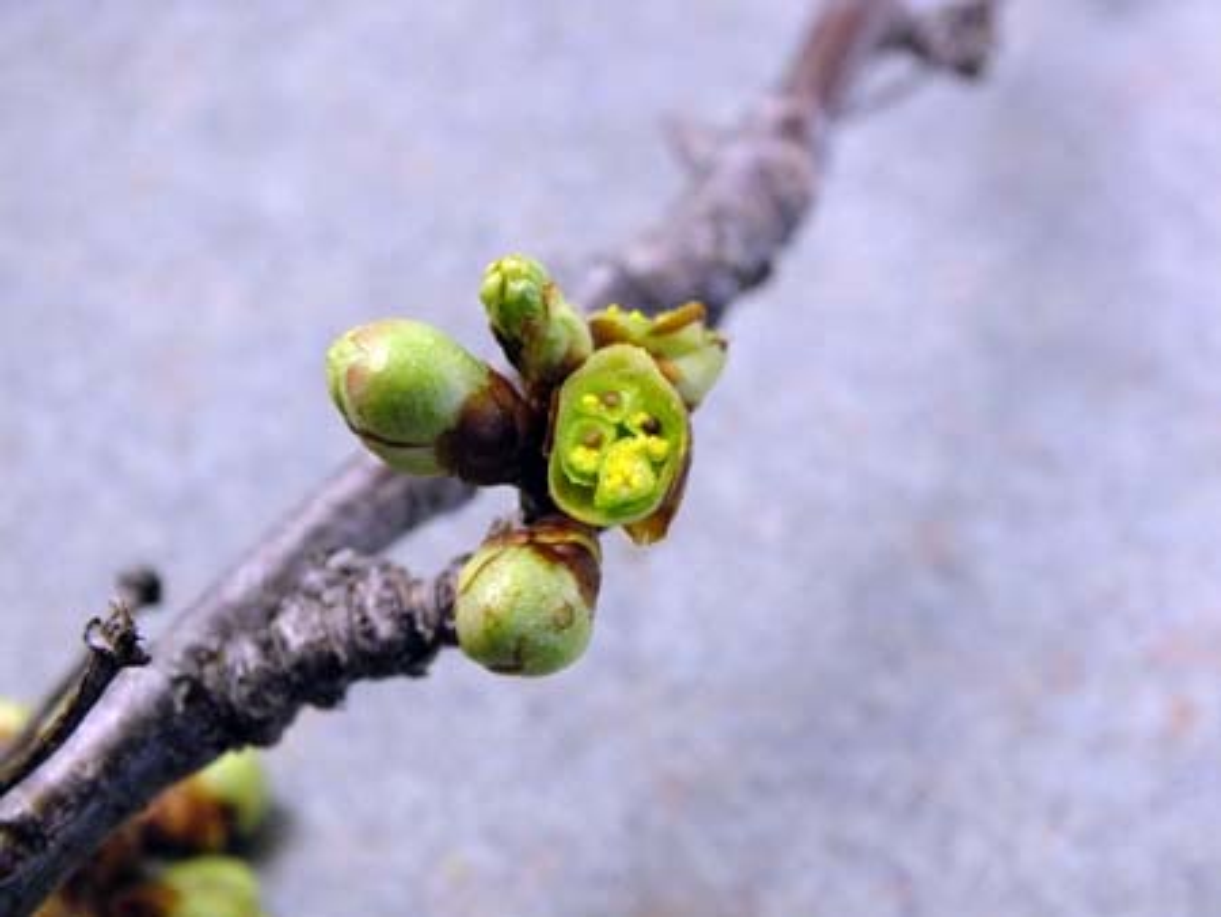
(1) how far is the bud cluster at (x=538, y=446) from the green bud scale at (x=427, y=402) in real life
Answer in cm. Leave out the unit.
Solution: 0.7
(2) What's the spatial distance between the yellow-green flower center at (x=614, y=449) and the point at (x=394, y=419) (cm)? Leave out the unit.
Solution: 0.9
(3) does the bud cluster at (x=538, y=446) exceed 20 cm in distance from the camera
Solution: No
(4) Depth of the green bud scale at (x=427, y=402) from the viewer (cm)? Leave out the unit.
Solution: 10.2
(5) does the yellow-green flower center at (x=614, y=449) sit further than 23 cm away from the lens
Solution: No
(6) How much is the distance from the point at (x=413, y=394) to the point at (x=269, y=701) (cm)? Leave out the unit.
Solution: 2.0
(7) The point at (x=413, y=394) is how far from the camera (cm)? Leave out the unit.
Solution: 10.2
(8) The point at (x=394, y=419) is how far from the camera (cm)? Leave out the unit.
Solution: 10.2
